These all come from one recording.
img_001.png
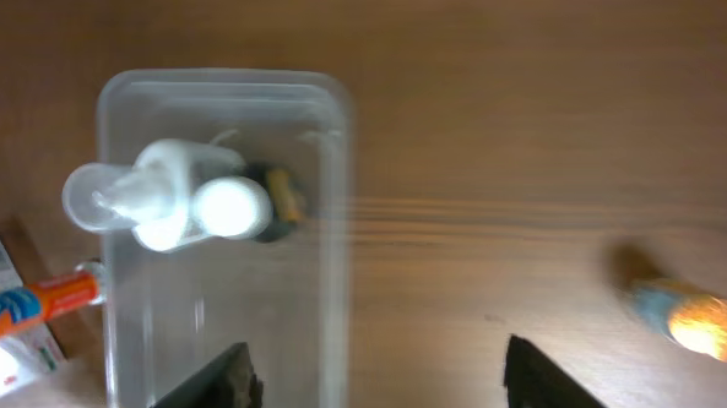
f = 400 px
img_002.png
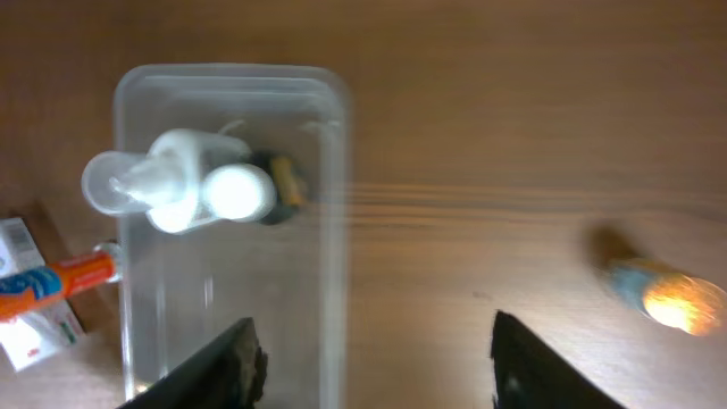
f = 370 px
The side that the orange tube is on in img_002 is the left.
